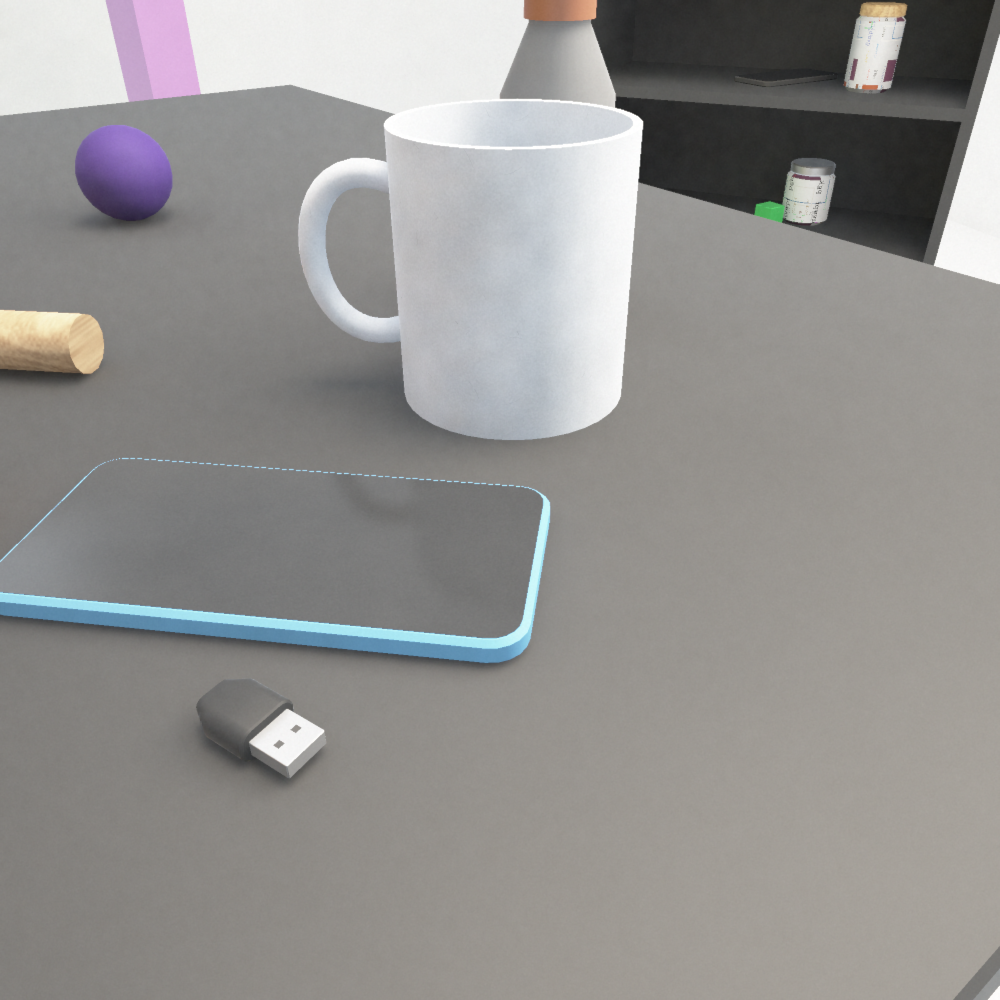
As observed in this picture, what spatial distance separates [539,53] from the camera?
0.349 metres

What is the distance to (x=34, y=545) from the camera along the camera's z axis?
24.9 cm

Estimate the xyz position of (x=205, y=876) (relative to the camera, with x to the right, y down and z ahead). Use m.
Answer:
(-0.059, 0.075, 0.171)

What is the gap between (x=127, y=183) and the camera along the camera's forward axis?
1.696 ft

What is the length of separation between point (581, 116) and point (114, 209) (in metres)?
0.341

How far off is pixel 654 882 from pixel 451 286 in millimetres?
195

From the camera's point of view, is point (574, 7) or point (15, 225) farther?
point (15, 225)

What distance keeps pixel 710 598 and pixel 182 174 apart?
1.917ft

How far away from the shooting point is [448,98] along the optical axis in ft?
9.694

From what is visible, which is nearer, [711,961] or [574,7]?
[711,961]

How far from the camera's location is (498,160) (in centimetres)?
25.9

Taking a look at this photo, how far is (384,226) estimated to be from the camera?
1.764ft

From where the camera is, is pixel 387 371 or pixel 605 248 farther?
pixel 387 371

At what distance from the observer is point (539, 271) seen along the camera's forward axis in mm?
279

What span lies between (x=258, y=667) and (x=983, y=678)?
7.23 inches

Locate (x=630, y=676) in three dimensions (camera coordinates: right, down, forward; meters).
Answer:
(0.033, 0.045, 0.215)

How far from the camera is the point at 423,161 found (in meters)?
0.269

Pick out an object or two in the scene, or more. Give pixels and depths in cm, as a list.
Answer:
- mug (498, 260): 27.7 cm
- USB stick (258, 725): 19.1 cm
